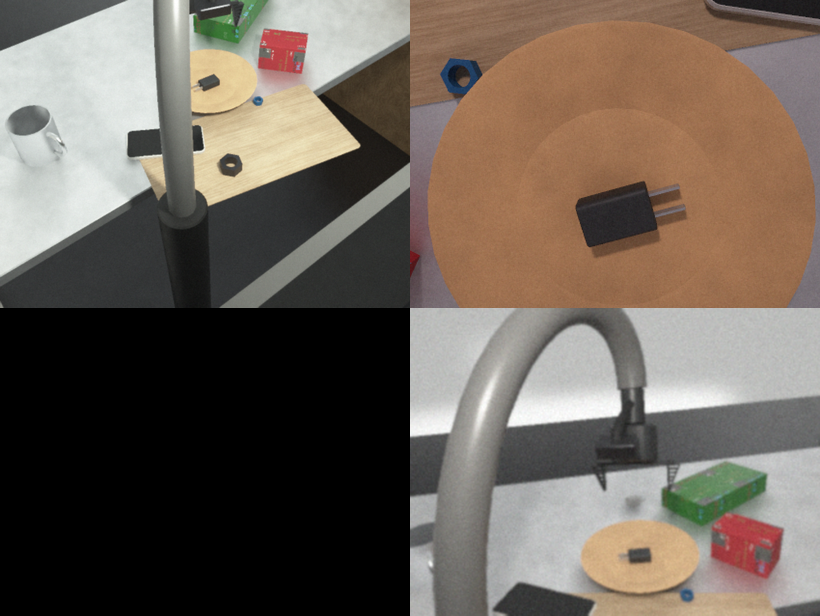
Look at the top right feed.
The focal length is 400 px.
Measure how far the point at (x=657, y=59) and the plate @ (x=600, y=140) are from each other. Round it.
Approximately 6cm.
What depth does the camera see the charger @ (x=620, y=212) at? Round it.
Approximately 23cm.
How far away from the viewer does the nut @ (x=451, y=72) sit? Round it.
Approximately 23cm.
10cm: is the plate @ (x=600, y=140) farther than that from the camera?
Yes.
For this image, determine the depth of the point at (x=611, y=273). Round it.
Approximately 25cm.
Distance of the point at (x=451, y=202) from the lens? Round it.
Approximately 23cm.
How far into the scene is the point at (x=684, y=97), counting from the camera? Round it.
Approximately 22cm.
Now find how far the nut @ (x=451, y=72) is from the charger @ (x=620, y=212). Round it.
Approximately 13cm.
